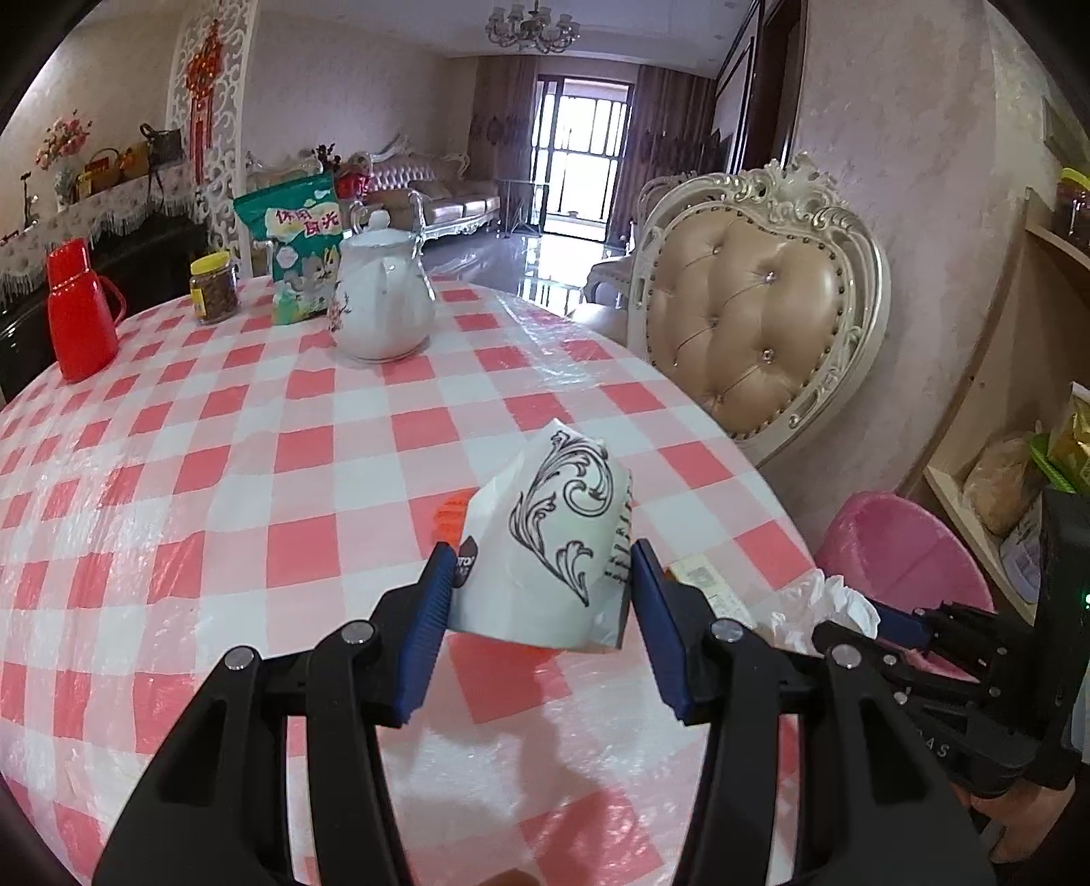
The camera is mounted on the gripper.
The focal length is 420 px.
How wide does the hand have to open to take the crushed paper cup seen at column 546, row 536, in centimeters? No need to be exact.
5
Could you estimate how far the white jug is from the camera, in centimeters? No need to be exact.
39
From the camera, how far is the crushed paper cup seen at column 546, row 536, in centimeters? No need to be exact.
10
